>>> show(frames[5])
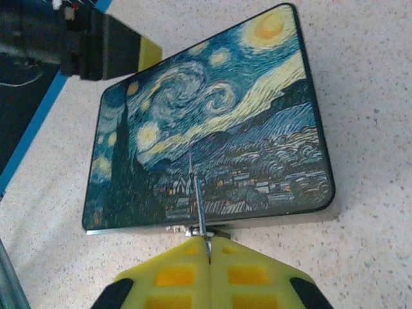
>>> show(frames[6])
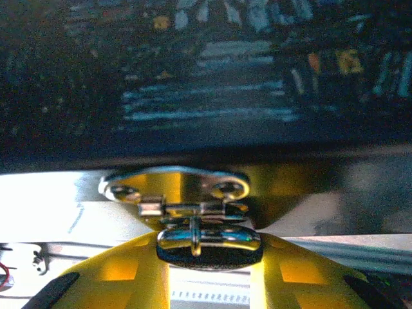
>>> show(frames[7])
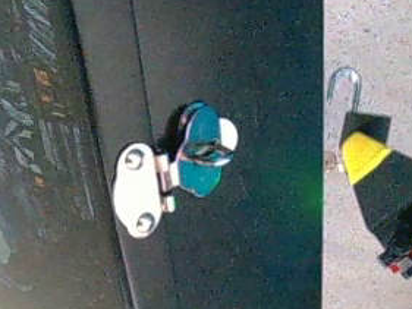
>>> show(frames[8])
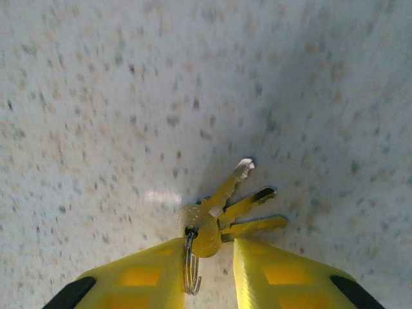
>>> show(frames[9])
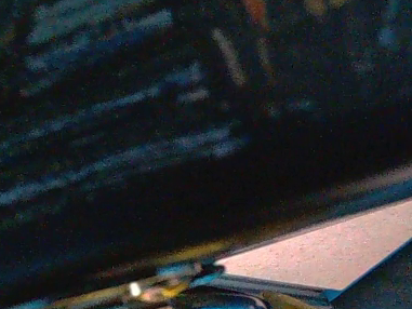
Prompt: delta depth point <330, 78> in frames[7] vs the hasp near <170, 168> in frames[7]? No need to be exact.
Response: Approximately 15 inches

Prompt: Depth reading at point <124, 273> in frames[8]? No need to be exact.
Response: Approximately 3 inches

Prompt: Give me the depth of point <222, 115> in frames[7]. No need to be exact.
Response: Approximately 6 inches

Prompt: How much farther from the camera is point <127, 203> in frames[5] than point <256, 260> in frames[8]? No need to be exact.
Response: 7 inches

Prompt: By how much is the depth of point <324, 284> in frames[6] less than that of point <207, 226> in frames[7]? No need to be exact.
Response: 3 inches

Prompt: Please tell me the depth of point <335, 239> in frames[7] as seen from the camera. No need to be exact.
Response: Approximately 23 inches

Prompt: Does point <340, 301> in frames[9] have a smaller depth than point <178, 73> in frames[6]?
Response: Nope

